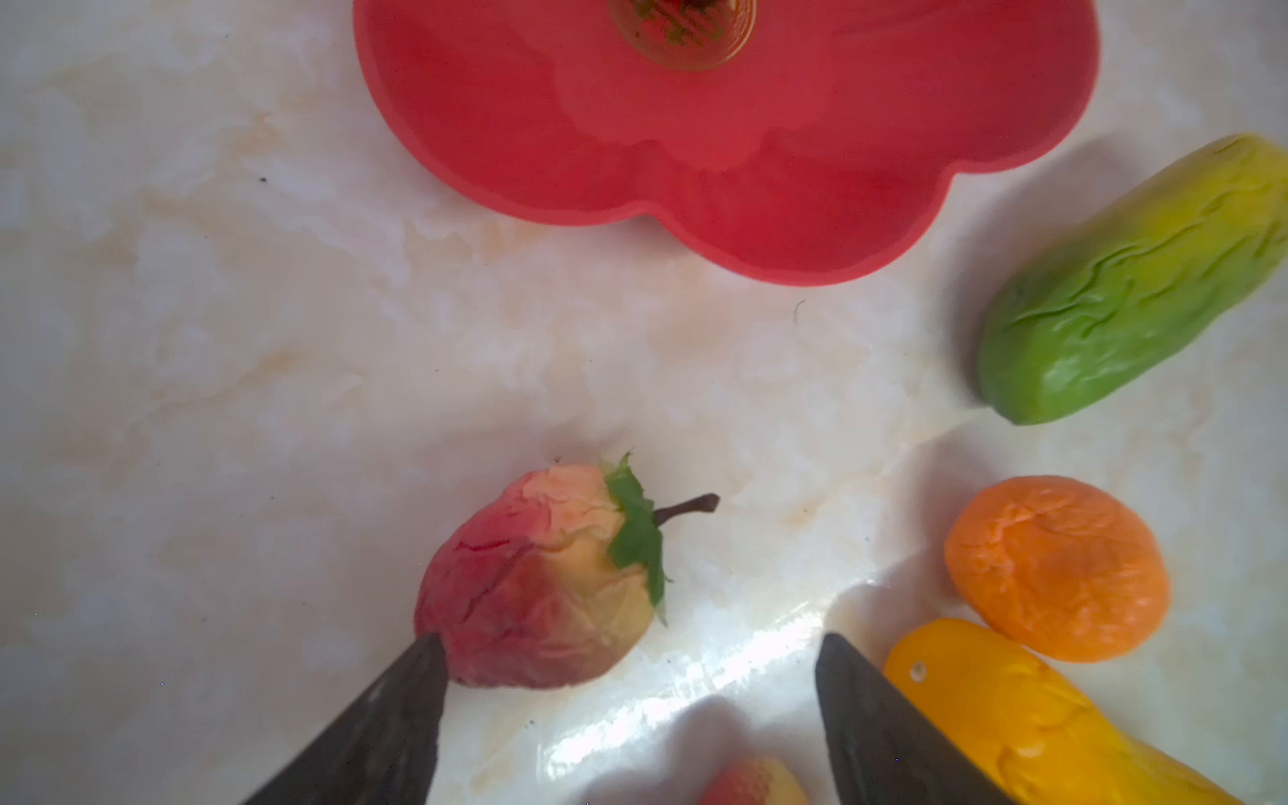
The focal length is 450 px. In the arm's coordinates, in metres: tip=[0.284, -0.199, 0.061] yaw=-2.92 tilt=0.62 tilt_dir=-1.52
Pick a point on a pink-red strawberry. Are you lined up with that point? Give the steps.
Pink-red strawberry: pixel (543, 592)
Going straight down, the gripper lands at: (617, 640)
Error right in the image: about -0.018 m
Error up in the image: about 0.011 m
Image right, in the arm's axes = (cos(yaw), sin(yaw)) = (cos(-2.92), sin(-2.92)) = (-0.976, -0.220)
Image up, in the arm's axes = (-sin(yaw), cos(yaw)) = (0.220, -0.976)
Move = error right * image right + error up * image up = -0.018 * (-0.976, -0.220) + 0.011 * (0.220, -0.976) = (0.020, -0.007) m
New position = tip + move = (0.284, -0.199) + (0.020, -0.007) = (0.304, -0.206) m
Distance to move = sqrt(0.020^2 + (-0.007)^2) = 0.021 m
Lined up (within 0.02 m)? 0.021 >= 0.02, so no
